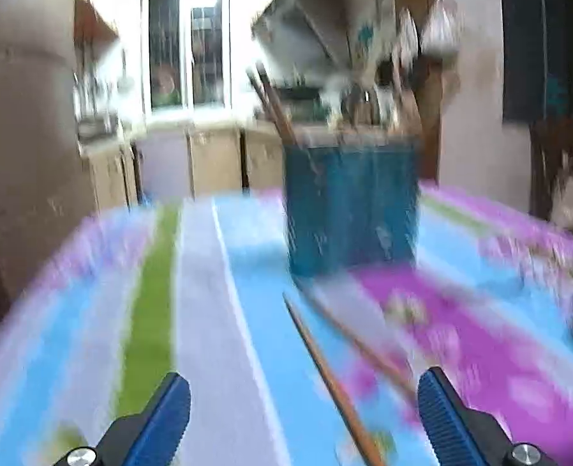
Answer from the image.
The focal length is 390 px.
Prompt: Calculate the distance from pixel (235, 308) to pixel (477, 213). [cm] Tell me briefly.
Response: Roughly 47 centimeters.

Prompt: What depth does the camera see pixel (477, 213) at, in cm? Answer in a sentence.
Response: The depth is 62 centimeters.

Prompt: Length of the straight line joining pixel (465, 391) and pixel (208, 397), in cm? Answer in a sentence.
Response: It comes to 17 centimeters.

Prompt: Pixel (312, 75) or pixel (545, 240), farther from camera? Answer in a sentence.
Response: Pixel (312, 75) is further away.

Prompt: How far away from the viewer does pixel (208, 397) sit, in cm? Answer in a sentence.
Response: The camera is 23 centimeters from pixel (208, 397).

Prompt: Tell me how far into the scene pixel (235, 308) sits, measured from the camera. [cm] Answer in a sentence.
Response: The depth is 34 centimeters.

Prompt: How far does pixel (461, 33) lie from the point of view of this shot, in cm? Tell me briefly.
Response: 134 centimeters or so.

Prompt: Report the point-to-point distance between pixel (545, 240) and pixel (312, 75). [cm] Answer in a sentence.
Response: My estimate is 243 centimeters.

